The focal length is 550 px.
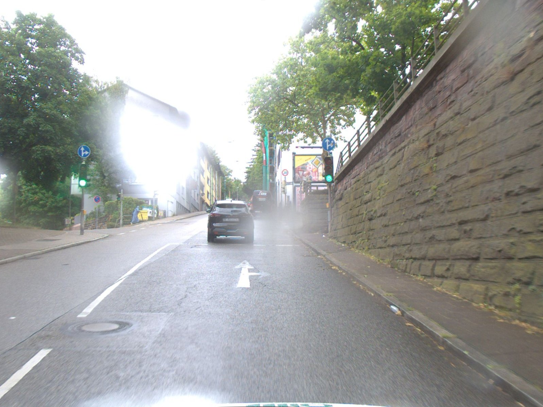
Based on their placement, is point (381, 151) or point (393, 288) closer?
point (393, 288)

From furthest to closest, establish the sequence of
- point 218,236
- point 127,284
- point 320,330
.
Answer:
1. point 218,236
2. point 127,284
3. point 320,330

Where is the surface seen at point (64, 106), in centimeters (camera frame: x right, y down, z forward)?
(-1167, -524, 3067)

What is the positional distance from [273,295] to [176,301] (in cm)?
165

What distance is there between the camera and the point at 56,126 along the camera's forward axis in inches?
1186

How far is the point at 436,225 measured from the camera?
10361 mm

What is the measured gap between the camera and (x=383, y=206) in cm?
1489

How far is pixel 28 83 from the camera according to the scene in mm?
29572

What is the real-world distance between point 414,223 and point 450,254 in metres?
2.32

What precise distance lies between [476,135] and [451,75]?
2.21 m

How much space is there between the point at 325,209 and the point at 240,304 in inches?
794

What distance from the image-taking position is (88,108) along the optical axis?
33.2 metres

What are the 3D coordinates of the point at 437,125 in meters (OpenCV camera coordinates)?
(3.45, -1.54, 11.47)

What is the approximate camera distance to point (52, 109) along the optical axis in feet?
98.3

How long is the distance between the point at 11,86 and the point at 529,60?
28.0 meters

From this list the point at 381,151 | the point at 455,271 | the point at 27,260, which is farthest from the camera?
the point at 381,151

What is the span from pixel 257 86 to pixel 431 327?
79.2 feet

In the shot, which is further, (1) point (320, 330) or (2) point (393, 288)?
(2) point (393, 288)

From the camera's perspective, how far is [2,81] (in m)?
28.9

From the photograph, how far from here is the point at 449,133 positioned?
10532mm

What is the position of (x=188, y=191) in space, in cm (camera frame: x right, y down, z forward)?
(-1168, -157, 7658)

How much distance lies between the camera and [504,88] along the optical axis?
852 centimetres

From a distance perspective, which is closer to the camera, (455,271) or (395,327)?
(395,327)
